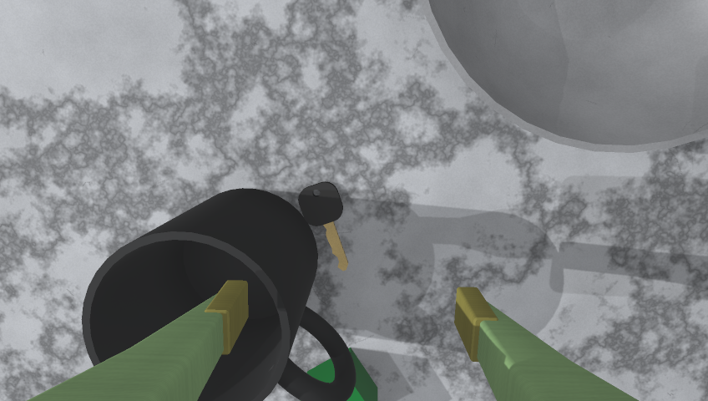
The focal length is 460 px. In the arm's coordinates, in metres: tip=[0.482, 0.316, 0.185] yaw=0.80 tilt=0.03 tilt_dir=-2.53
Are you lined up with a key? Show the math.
Key: at (325, 215)
Where the gripper would land: (359, 228)
Gap right in the image ≈ -0.018 m
Gap up in the image ≈ 0.007 m
Image right, in the arm's axes = (cos(yaw), sin(yaw)) = (cos(0.80), sin(0.80)) = (0.697, 0.717)
Image up, in the arm's axes = (-sin(yaw), cos(yaw)) = (-0.717, 0.697)
Move = gap right * image right + gap up * image up = -0.018 * (0.697, 0.717) + 0.007 * (-0.717, 0.697) = (-0.018, -0.008) m
New position = tip + move = (0.482, 0.316) + (-0.018, -0.008) = (0.464, 0.308) m
Distance to move = sqrt((-0.018)^2 + (-0.008)^2) = 0.01970 m
Lined up (within 0.02 m)? 0.01970 < 0.02, so yes
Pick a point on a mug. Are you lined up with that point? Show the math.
Mug: at (199, 273)
Where the gripper would land: (359, 228)
Gap right in the image ≈ -0.086 m
Gap up in the image ≈ -0.028 m
Image right, in the arm's axes = (cos(yaw), sin(yaw)) = (cos(0.80), sin(0.80)) = (0.697, 0.717)
Image up, in the arm's axes = (-sin(yaw), cos(yaw)) = (-0.717, 0.697)
Move = gap right * image right + gap up * image up = -0.086 * (0.697, 0.717) + (-0.028) * (-0.717, 0.697) = (-0.040, -0.081) m
New position = tip + move = (0.482, 0.316) + (-0.040, -0.081) = (0.442, 0.235) m
Distance to move = sqrt((-0.040)^2 + (-0.081)^2) = 0.090 m
Lined up (within 0.02 m)? 0.090 >= 0.02, so no
